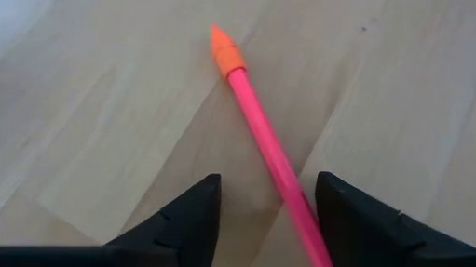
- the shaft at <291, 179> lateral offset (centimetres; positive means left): -0.4
